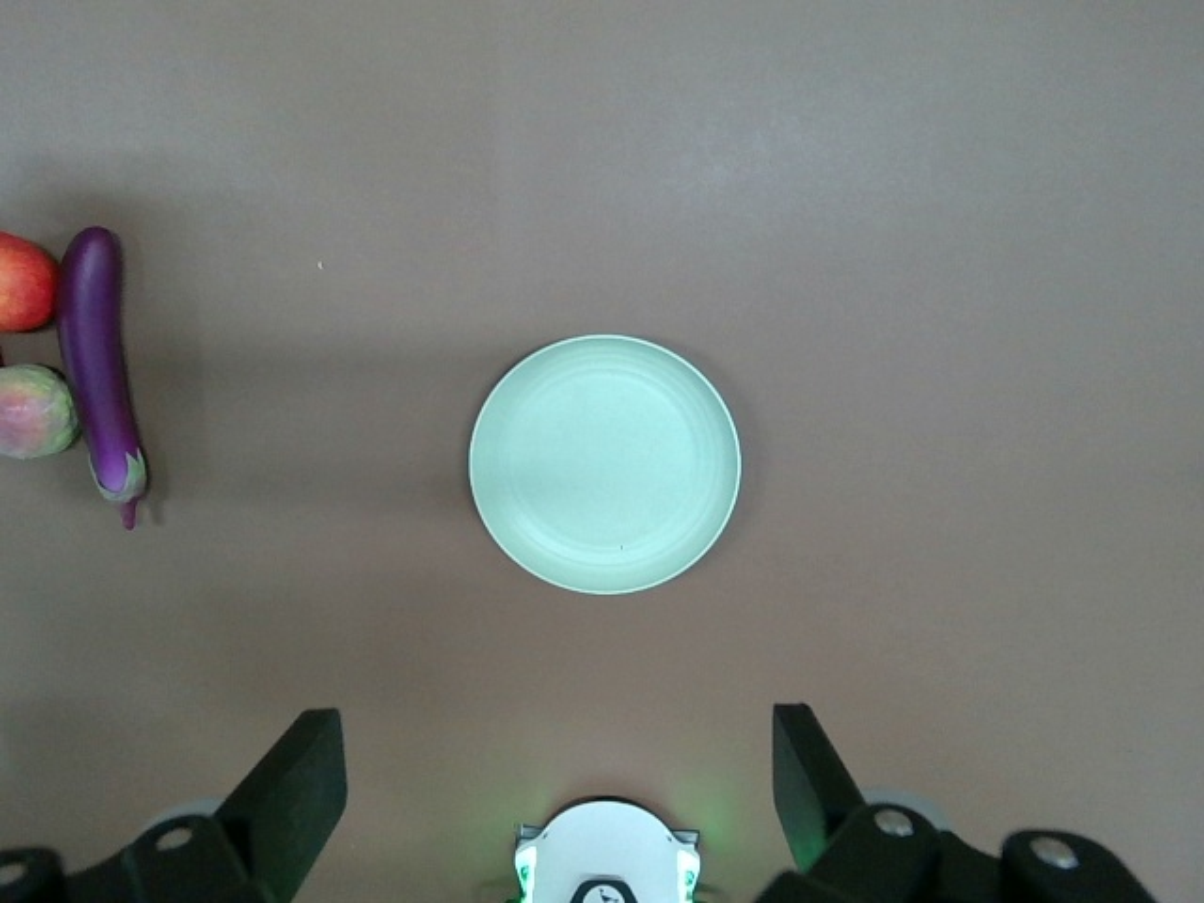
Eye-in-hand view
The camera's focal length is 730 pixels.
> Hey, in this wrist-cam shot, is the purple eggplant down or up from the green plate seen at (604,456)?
Up
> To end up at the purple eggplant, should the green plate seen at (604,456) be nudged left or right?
Left
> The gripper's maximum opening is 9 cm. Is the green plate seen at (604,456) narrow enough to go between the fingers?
No
